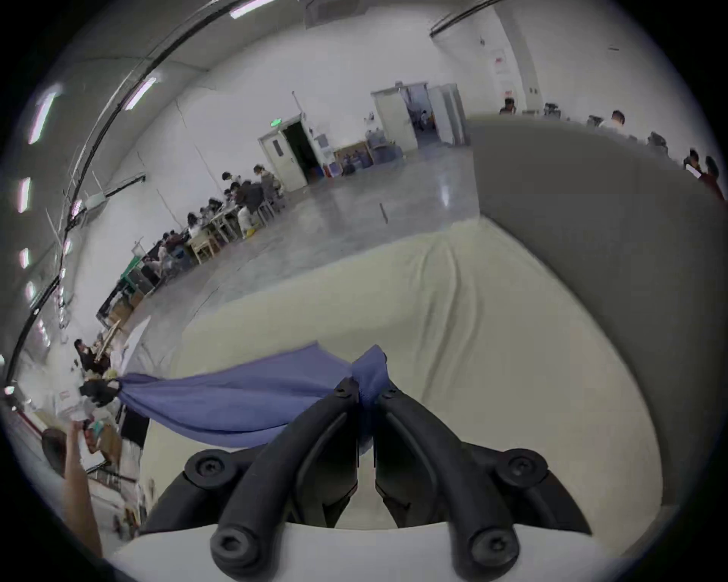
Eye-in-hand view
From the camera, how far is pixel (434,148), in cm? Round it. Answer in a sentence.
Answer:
Seen from the camera, pixel (434,148) lies at a depth of 511cm.
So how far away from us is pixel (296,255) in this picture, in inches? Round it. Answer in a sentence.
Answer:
From the lens, pixel (296,255) is about 97in away.
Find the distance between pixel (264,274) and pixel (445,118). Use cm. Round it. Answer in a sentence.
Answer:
Pixel (264,274) and pixel (445,118) are 587cm apart.
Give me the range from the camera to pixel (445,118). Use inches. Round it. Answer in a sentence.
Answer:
The estimated depth of pixel (445,118) from the camera is 168in.
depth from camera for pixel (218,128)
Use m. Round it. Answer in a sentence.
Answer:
The estimated depth of pixel (218,128) from the camera is 4.21m.
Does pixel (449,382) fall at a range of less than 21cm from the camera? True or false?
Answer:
False
